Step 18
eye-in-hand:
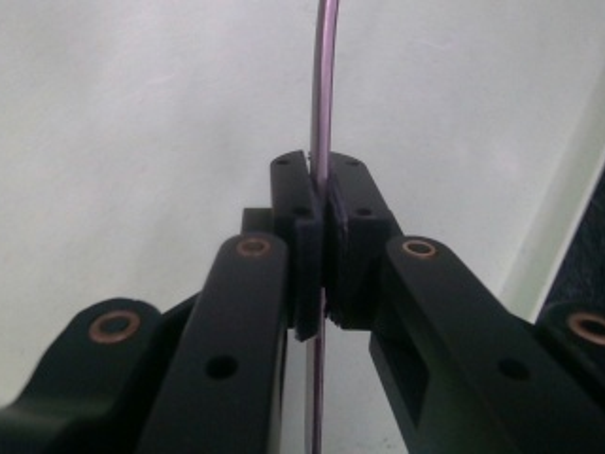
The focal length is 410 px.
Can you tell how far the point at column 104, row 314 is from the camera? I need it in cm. 6.4
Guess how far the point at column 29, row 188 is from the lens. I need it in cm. 13.0
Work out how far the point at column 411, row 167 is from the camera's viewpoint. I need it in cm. 16.5
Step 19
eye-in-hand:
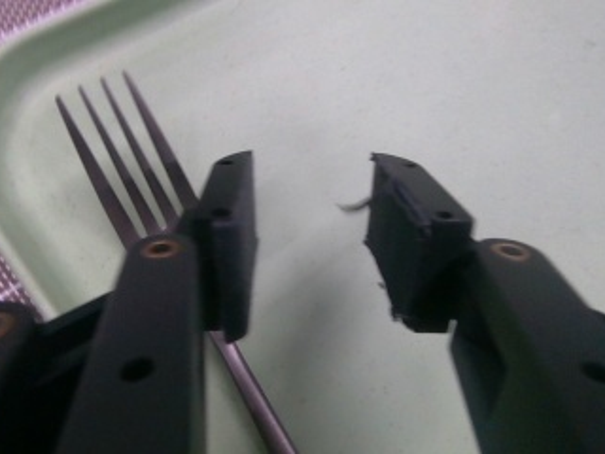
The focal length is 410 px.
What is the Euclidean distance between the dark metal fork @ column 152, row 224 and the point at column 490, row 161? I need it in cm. 11.6
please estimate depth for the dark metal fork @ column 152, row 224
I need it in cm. 11.5
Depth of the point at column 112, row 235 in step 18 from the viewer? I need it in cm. 13.5
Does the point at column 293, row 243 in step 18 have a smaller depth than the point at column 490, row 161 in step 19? yes
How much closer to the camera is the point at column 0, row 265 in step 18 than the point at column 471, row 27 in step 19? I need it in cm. 2.7
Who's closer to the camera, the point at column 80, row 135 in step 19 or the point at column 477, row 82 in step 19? point at column 80, row 135 in step 19
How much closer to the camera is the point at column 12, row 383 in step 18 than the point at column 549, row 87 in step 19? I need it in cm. 3.4
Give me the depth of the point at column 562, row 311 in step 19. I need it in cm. 6.5
